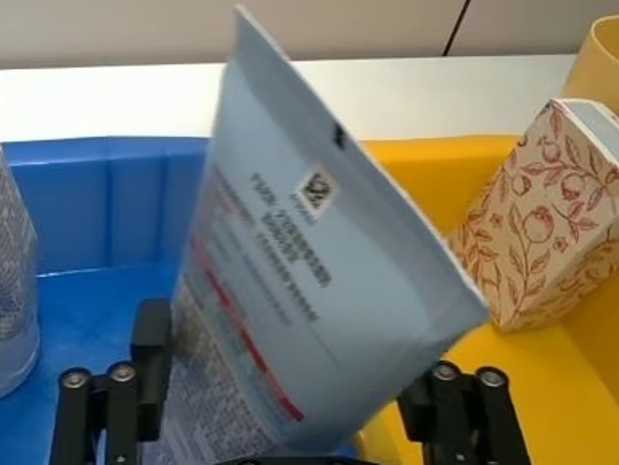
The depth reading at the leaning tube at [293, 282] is 12.6 cm.
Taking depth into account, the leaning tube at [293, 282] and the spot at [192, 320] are 4.3 cm apart.
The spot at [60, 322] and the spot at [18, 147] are 7.7 cm apart.
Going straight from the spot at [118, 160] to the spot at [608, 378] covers 25.5 cm.
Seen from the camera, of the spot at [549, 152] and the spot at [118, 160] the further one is the spot at [549, 152].
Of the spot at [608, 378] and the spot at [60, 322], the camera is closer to the spot at [60, 322].
